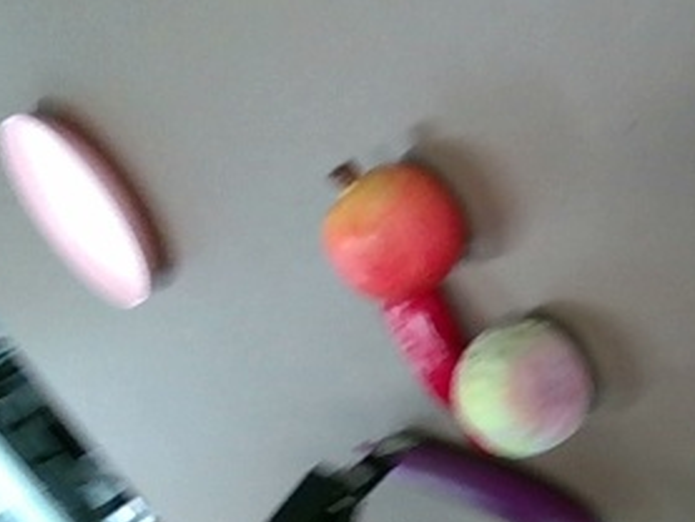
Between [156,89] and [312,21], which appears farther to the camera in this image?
[156,89]

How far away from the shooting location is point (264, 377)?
94.8 cm

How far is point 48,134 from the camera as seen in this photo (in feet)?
3.078

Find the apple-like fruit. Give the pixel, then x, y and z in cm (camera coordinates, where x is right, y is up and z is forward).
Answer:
(523,387), at (9.6, -6.9, 52.8)

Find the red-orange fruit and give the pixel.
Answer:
[395,229]

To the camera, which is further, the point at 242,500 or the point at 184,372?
the point at 242,500

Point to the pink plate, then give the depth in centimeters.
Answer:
(79, 209), 99.5 centimeters

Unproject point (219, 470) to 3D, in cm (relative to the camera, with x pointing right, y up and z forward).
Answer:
(-15.7, -26.1, 123.1)

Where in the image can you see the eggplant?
(508, 503)

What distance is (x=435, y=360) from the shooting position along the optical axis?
0.626 m

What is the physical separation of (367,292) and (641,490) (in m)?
0.214

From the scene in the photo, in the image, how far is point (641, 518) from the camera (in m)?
0.605

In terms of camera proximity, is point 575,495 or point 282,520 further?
point 282,520

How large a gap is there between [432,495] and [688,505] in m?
0.299

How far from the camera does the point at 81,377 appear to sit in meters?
1.453

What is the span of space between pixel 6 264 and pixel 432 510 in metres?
0.775

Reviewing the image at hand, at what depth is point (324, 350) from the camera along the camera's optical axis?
0.820 m

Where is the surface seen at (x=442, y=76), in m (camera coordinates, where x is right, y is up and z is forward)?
(0.052, 0.097, 0.532)

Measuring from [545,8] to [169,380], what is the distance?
80.9cm

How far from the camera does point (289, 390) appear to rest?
923 mm

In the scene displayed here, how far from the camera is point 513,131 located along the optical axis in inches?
20.15
